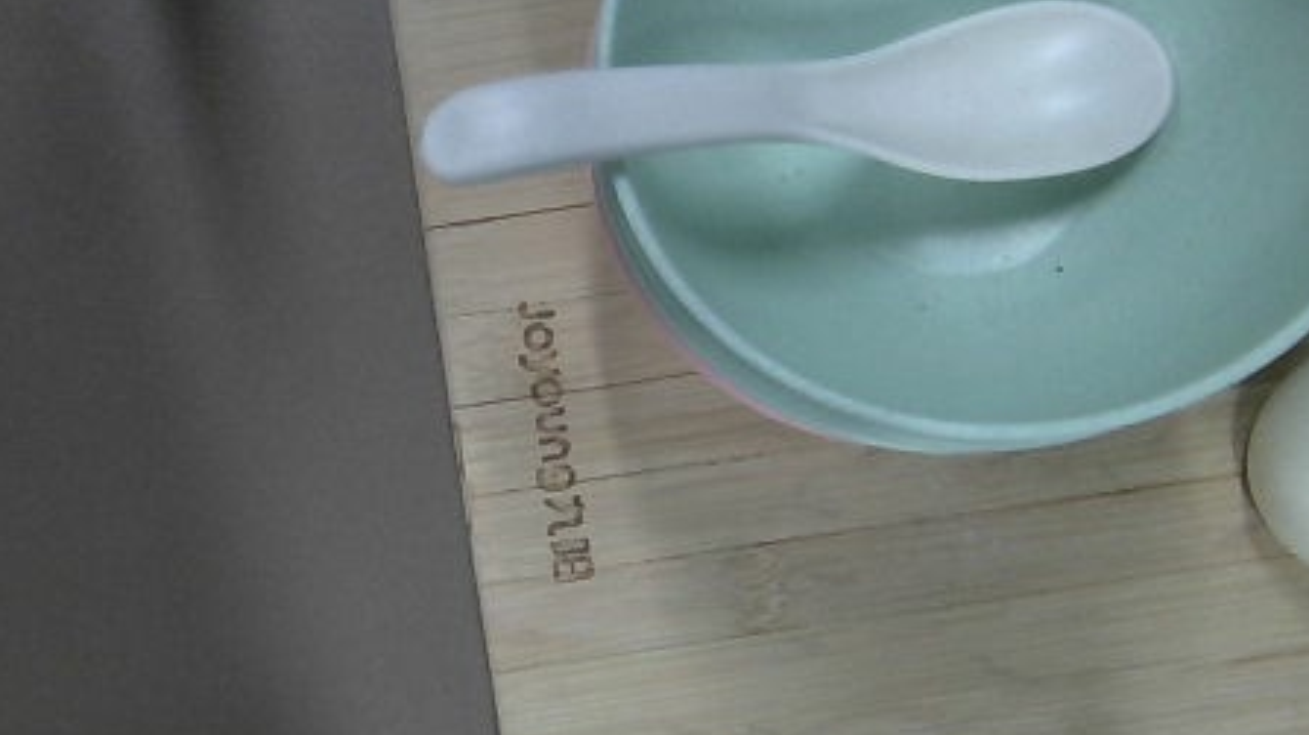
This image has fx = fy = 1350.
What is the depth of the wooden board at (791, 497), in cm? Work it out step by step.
Real span ≈ 19.3 cm
Opposite edges: (472, 547), (1244, 428)
Span in the image = √((1244 - 472)² + (547 - 428)²) = 781 px
Depth = focal length · real span / span in the image = 1350 · 19.3 / 781 = 33.4 cm
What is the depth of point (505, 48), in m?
0.327
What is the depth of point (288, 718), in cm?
35.2
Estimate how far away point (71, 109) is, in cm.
34.5
